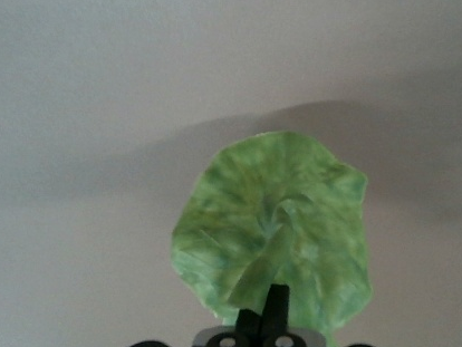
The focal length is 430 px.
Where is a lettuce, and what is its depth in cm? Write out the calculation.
Position in the image: (272, 225)
Endpoints: (180, 216), (365, 243)
Size in the image = √((365 − 180)² + (243 − 216)²) = 187 px
True size ≈ 8.0 cm
Distance = focal length × true size / size in the image = 430 × 8.0 / 187 = 18.4 cm
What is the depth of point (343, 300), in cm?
17.1
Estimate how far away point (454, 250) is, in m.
0.321
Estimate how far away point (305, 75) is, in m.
0.259
